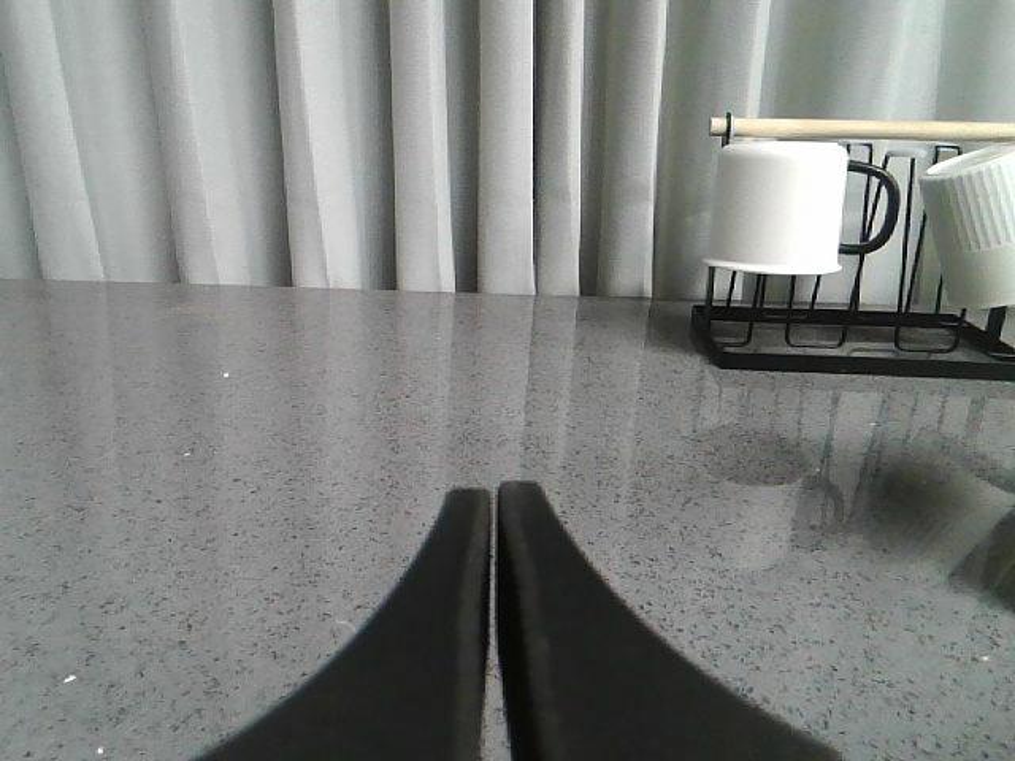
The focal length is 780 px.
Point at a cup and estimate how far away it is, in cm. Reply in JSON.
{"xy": [781, 189], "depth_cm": 52.4}
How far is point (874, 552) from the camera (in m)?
0.349
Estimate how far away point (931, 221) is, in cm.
55.9
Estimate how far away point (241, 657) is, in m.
0.281
